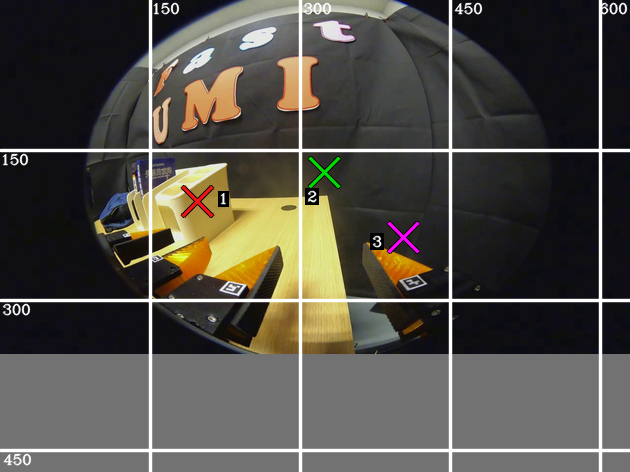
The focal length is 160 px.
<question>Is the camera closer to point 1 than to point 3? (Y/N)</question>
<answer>Y</answer>
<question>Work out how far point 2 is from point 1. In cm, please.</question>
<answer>48.2</answer>
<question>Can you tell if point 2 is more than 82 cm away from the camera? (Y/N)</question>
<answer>N</answer>
